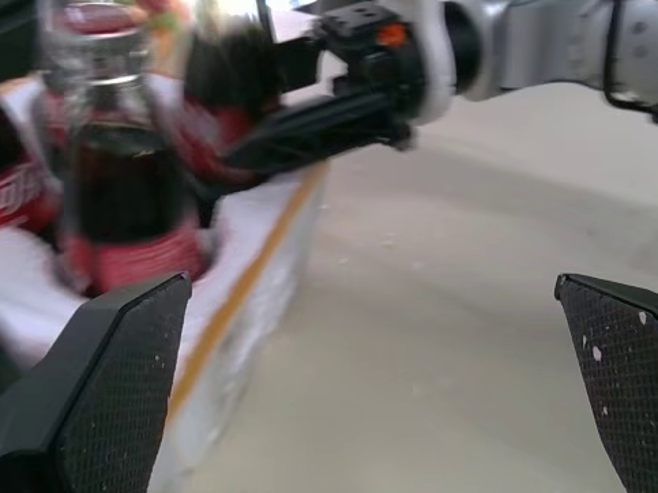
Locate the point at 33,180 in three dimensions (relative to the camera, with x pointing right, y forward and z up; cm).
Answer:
(-12.2, 22.0, 2.7)

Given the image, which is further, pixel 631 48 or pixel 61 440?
pixel 631 48

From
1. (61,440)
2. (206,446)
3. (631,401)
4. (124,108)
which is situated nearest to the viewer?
(61,440)

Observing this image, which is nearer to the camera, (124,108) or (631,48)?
(124,108)

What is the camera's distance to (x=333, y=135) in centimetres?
23.9

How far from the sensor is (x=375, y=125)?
0.245m

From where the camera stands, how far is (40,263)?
209 mm

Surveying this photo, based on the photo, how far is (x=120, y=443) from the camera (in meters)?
0.069

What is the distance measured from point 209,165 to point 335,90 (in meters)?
0.069

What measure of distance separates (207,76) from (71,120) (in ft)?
0.249

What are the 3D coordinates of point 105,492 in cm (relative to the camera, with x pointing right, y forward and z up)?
(-2.7, 6.5, -3.0)

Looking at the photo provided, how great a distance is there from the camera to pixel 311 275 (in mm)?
343

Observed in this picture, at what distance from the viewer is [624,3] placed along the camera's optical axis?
251 millimetres

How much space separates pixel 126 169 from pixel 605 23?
0.230 meters

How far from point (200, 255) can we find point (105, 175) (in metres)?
0.056

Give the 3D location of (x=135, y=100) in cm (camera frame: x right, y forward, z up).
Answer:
(-6.2, 17.1, 4.7)

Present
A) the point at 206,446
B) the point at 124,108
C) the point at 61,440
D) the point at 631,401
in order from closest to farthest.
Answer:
1. the point at 61,440
2. the point at 631,401
3. the point at 124,108
4. the point at 206,446

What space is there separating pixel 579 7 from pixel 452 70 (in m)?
0.071

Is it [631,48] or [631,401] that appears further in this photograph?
[631,48]

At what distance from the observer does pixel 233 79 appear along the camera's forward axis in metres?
0.233

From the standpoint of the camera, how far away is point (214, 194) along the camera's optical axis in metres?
0.252

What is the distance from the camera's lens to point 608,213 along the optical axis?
435 millimetres

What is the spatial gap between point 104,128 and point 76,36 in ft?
0.093
